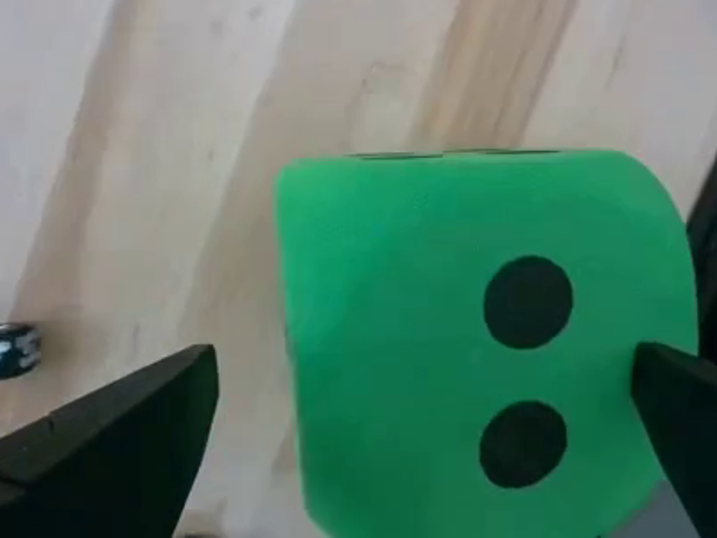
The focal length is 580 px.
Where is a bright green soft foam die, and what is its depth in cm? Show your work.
Location: (488, 268)
Edge pixels: (294, 368), (693, 350)
Size in pixels = √((693 - 294)² + (368 - 350)²) = 399 px
Actual size ≈ 7.7 cm
Distance = focal length × actual size / size in pixels = 580 × 7.7 / 399 = 11.2 cm
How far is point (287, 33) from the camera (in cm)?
16.8
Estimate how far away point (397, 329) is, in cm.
10.1
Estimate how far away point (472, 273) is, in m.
0.102
